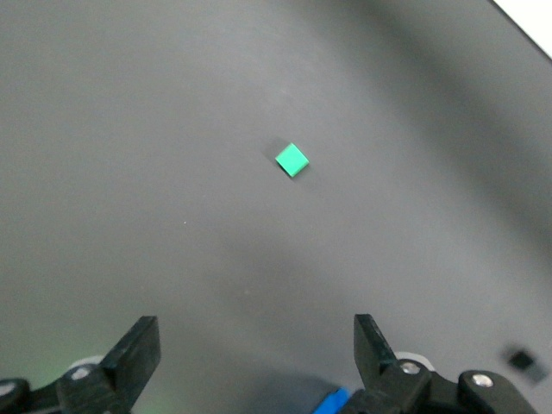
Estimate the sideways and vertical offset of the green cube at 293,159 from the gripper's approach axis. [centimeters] right: 3.3 centimeters and up: 10.9 centimeters
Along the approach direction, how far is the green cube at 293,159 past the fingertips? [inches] 14.4 inches
